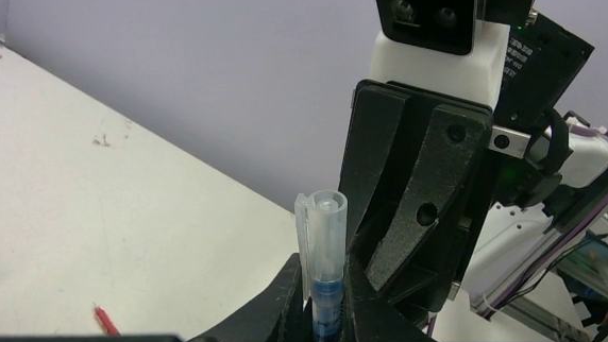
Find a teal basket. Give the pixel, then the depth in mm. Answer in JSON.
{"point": null, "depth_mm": null}

Where in the image can you see the red pen? Answer in JSON.
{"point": [106, 320]}

